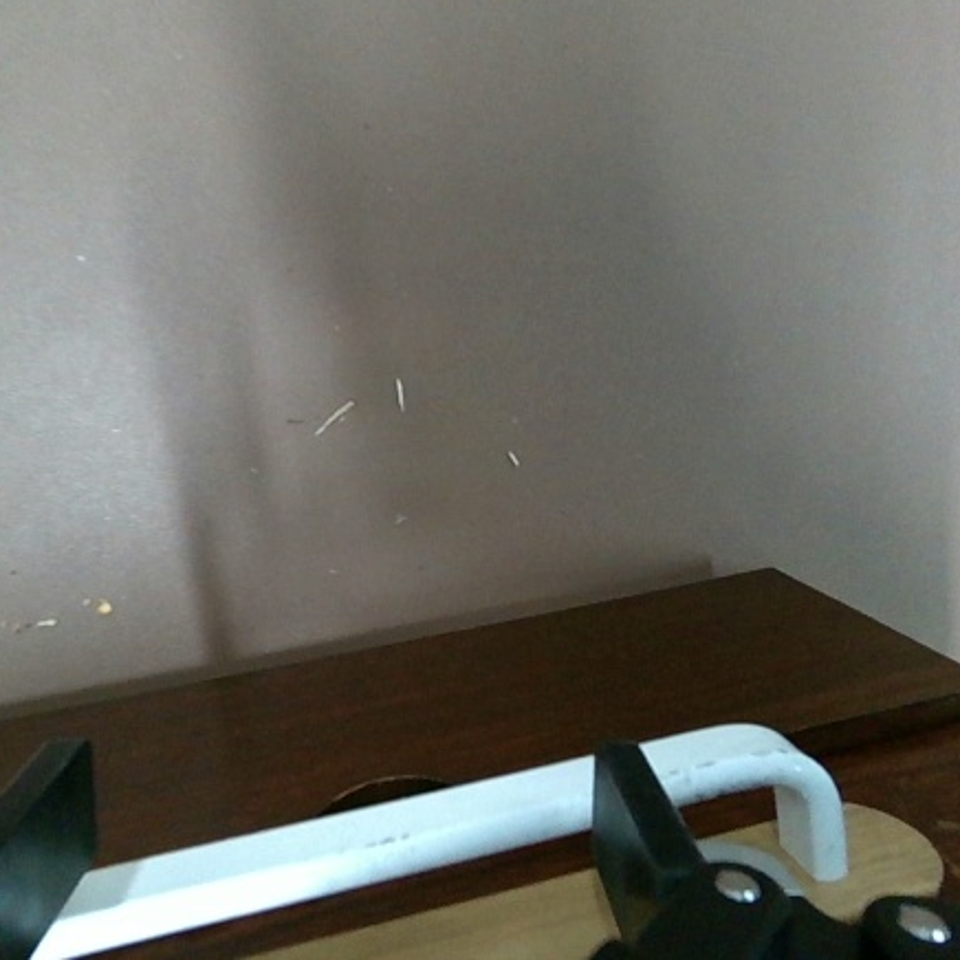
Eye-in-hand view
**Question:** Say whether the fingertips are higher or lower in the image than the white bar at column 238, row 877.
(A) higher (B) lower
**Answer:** A

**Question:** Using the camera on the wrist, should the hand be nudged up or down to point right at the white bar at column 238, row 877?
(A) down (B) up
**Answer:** A

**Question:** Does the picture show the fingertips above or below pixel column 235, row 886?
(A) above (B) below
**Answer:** A

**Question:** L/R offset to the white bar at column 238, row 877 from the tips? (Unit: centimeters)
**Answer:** Left 1.7 cm.

